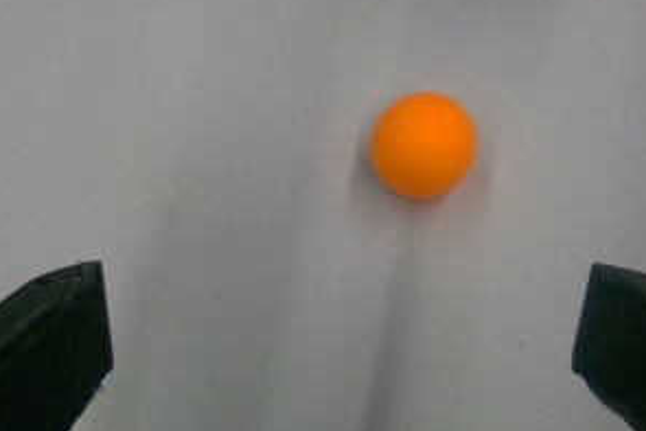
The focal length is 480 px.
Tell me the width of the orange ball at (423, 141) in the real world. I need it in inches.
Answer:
Around 1.5 in, I'd say.
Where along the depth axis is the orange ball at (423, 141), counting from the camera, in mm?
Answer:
Maybe 170 mm.
